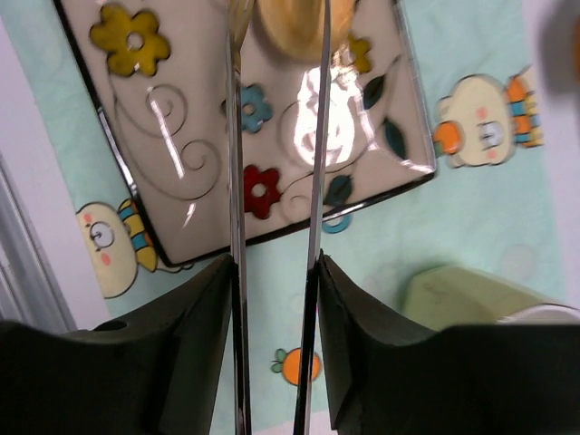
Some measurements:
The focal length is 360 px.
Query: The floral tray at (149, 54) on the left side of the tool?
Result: yes
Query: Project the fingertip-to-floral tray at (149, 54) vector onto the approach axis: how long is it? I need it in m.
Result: 0.155
